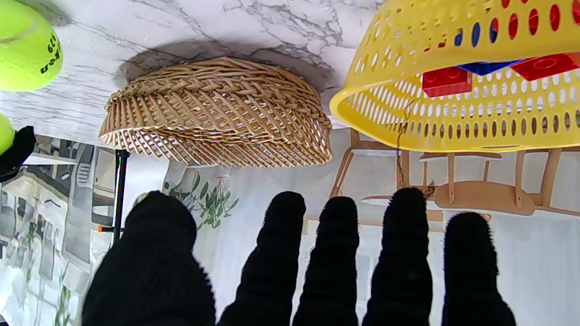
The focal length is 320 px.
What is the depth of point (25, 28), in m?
0.22
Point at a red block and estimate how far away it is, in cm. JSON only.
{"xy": [448, 81], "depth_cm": 23.0}
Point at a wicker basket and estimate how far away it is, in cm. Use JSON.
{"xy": [222, 110], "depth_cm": 26.8}
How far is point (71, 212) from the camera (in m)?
1.64
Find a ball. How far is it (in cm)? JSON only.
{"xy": [5, 45], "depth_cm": 21.0}
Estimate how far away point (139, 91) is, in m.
0.30
